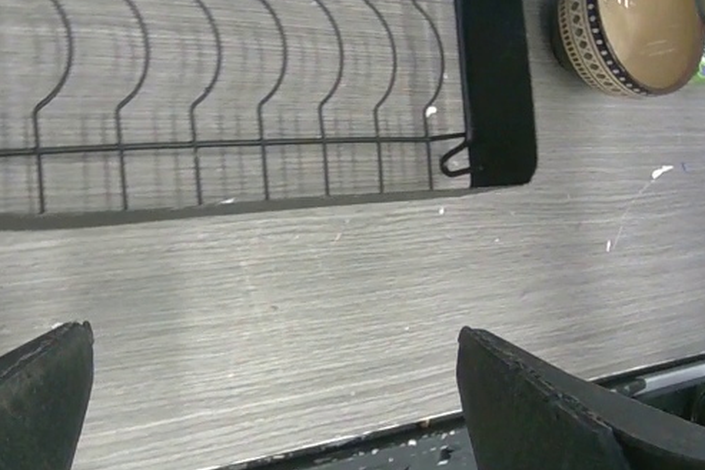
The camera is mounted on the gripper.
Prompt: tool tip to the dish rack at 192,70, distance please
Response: around 21 cm

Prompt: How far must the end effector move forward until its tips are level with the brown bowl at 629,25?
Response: around 30 cm

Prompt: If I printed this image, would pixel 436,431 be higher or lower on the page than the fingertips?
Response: lower

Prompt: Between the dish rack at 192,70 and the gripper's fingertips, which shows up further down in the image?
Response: the gripper's fingertips

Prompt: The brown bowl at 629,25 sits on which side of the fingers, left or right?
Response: right

